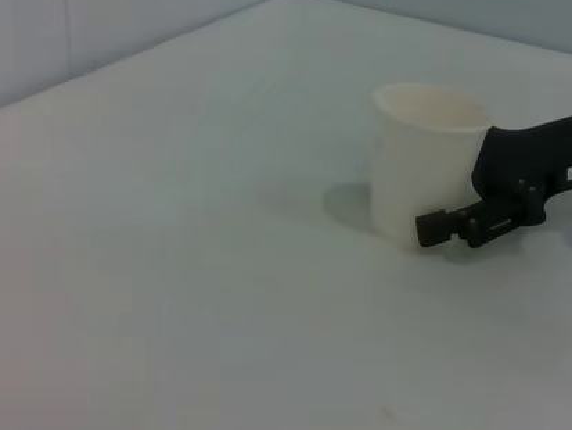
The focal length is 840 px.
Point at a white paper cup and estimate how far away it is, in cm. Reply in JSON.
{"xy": [434, 128], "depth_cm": 46.1}
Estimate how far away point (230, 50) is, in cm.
77.9
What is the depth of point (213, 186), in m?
0.545
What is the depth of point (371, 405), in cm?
37.9
